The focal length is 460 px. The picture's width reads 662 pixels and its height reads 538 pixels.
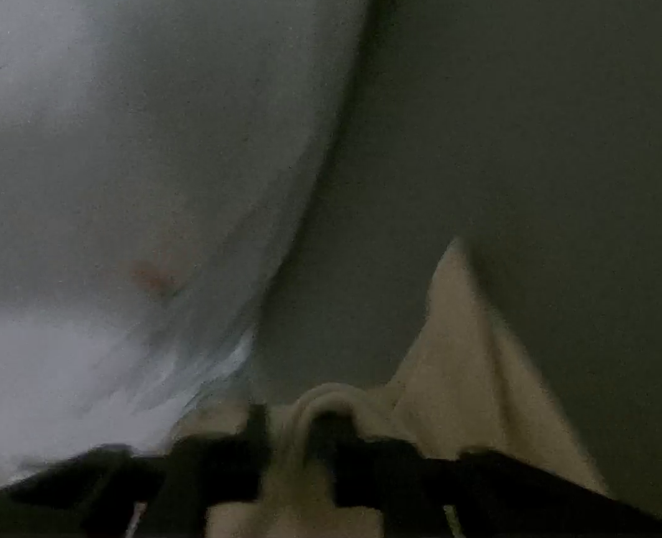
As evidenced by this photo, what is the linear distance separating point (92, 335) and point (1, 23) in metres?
0.420

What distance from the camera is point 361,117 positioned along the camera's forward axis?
356 millimetres

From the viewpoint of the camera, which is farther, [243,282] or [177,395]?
[177,395]

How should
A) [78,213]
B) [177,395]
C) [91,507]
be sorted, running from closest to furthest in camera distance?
1. [91,507]
2. [78,213]
3. [177,395]

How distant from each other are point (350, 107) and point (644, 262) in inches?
11.09

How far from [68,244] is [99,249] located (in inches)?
1.28

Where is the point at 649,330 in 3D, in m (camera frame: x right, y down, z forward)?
(0.119, 0.020, 0.142)

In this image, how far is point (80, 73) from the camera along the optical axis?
0.269 meters

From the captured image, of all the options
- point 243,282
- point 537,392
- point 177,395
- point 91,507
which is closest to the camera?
point 91,507

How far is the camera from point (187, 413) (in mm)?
899

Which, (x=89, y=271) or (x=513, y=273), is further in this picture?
(x=89, y=271)

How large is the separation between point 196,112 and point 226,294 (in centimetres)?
29.2

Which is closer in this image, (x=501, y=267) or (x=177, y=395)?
(x=501, y=267)

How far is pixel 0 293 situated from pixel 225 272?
26.6 centimetres

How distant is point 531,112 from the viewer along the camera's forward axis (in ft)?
0.640

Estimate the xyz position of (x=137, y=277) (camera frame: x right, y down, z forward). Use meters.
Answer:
(-0.207, 0.007, 0.468)

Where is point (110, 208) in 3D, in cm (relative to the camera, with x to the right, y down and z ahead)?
(-19.3, -5.6, 37.3)

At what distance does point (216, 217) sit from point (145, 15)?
216mm

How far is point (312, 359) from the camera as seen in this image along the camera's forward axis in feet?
1.593

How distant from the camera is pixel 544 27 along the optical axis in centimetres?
17.8

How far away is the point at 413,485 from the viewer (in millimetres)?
75

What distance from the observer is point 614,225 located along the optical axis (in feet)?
0.518

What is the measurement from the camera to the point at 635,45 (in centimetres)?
13.6
